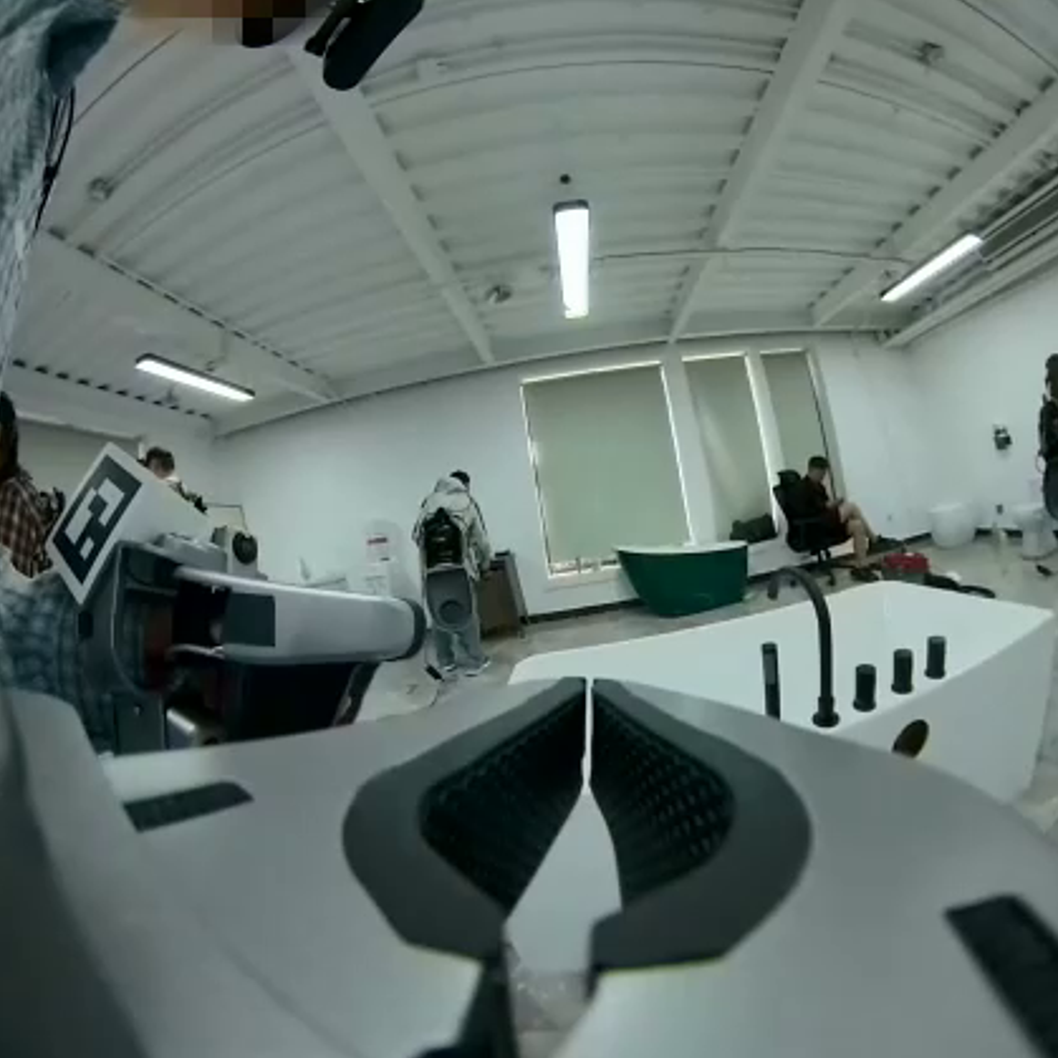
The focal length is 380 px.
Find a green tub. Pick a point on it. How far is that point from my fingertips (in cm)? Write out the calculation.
Where the fingertips would meet: at (558, 672), depth ≈ 10.7 cm
Green tub: at (685, 574), depth ≈ 344.3 cm
Ahead = object depth - fingertip depth = 344.3 - 10.7 = 333.6 cm
Right of the fingertips ≈ 96.5 cm
Down from the fingertips ≈ 70.5 cm
Straight-line distance = sqrt(ahead^2 + right^2 + down^2) = sqrt(333.6^2 + 96.5^2 + 70.5^2) = 354.4 cm
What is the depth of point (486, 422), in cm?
418.7
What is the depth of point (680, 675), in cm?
128.4
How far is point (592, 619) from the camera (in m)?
3.841
